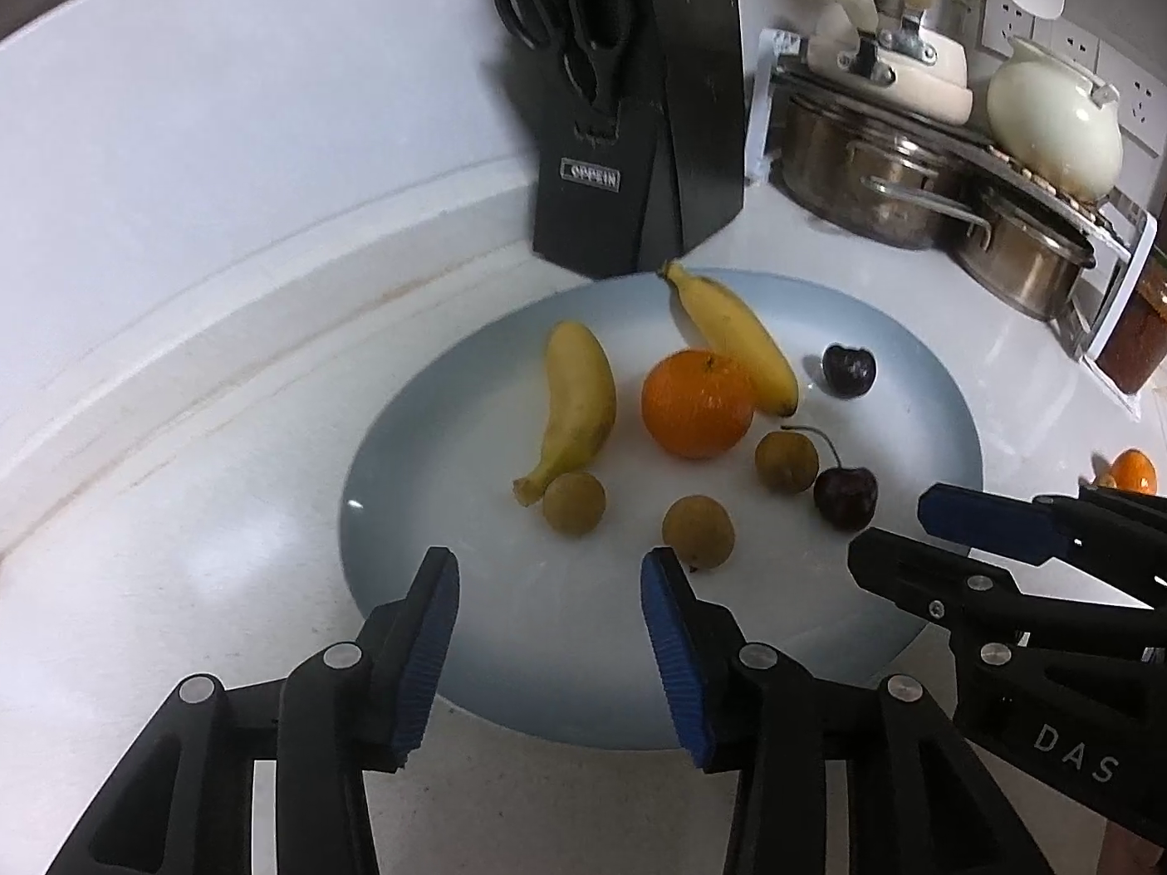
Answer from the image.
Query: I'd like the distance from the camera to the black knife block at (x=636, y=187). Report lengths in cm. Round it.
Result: 26 centimetres.
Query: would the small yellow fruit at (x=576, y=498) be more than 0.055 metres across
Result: No.
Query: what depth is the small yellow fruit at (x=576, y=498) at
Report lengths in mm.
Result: 182 millimetres.
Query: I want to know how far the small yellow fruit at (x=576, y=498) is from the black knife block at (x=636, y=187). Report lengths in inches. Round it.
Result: 7 inches.
